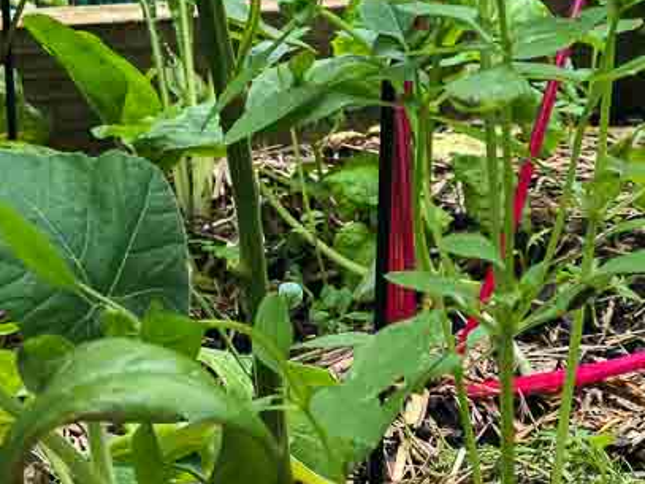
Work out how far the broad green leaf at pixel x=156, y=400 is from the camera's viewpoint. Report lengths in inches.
24.8
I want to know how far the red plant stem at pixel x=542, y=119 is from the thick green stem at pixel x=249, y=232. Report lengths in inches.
11.3
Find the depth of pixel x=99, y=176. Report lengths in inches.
32.8
